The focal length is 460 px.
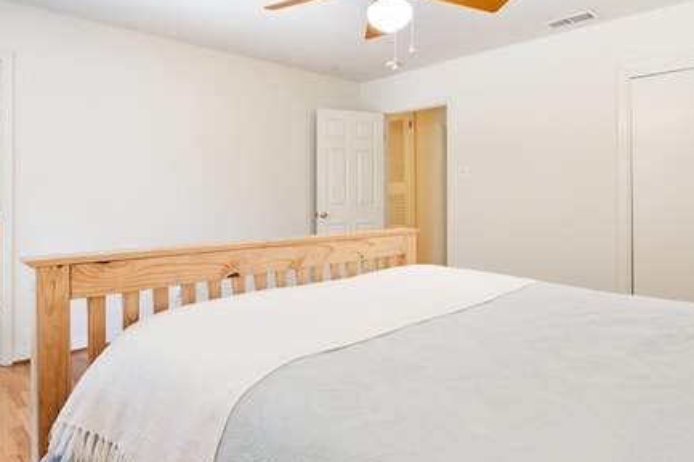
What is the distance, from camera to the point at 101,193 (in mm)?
3198

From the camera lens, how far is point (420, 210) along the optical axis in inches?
225

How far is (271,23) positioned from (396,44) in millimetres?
1112

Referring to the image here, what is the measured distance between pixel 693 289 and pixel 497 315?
2.44m

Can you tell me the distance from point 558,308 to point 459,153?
2.80 meters

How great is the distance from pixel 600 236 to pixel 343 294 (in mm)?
2640

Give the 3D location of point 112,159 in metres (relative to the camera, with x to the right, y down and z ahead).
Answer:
(-1.76, -0.54, 3.24)

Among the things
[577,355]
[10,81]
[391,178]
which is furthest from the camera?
[391,178]

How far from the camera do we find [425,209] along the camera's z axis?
5670mm

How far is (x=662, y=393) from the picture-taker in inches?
38.3

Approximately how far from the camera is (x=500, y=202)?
159 inches

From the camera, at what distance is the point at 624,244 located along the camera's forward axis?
3.46 meters

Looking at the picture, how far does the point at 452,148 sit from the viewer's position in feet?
14.1

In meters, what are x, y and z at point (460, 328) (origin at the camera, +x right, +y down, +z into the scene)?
(0.32, 0.27, 1.39)

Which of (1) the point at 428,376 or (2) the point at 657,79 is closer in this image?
(1) the point at 428,376

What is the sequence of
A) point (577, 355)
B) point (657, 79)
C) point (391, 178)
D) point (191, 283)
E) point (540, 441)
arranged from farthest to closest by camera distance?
1. point (391, 178)
2. point (657, 79)
3. point (191, 283)
4. point (577, 355)
5. point (540, 441)

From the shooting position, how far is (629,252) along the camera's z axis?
3.45 m

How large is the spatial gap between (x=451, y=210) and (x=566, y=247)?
1.02 m

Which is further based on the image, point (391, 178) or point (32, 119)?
point (391, 178)

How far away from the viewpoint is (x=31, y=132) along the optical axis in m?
2.83

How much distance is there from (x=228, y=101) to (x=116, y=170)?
1173 millimetres

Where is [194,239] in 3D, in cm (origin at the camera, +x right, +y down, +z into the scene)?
(-131, 7, 382)

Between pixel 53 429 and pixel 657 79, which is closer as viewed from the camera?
pixel 53 429
